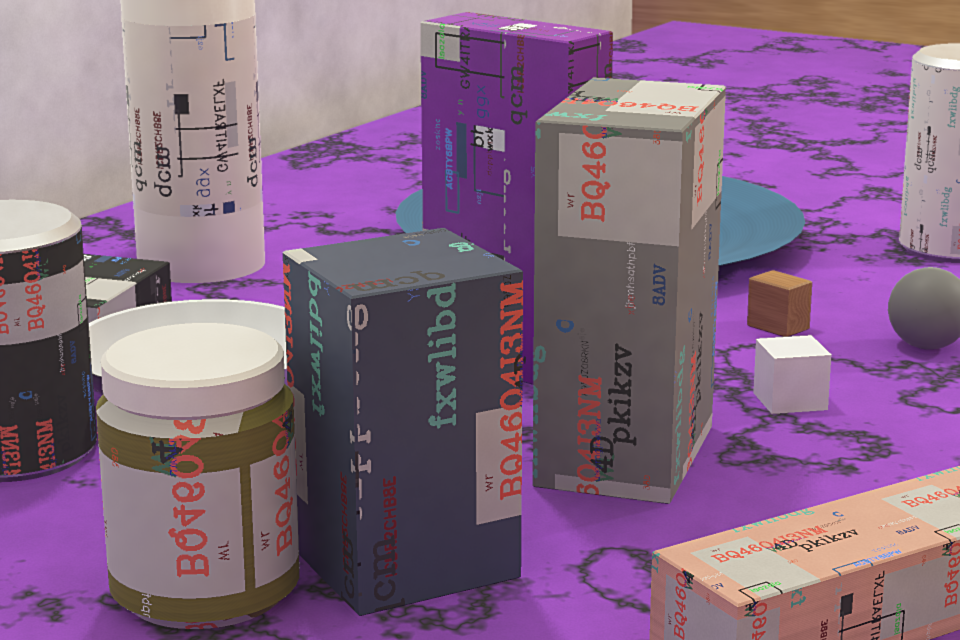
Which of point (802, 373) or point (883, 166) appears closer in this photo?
point (802, 373)

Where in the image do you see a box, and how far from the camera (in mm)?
[406, 415], 687 mm

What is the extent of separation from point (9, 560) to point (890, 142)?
0.868 m

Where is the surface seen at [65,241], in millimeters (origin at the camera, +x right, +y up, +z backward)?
(-178, 34, -805)

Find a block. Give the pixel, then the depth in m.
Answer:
(779, 303), 0.998 m

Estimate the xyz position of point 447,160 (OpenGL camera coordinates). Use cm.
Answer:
(-1.6, 7.9, -93.1)

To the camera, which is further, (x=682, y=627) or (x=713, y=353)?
(x=713, y=353)

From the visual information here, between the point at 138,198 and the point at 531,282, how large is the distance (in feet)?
0.951

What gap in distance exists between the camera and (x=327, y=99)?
1529 millimetres

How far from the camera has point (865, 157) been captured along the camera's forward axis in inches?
54.23

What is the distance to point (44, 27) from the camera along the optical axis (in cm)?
124.3

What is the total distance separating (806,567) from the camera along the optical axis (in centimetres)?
65.5

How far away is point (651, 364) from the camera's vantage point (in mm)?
781

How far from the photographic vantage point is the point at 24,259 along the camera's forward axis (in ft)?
2.595

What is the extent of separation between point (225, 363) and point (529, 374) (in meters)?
0.281

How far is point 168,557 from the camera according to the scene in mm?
679

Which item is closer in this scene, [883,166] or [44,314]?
[44,314]

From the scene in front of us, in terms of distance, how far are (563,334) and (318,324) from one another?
0.134 m

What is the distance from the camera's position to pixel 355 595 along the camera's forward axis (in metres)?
0.703
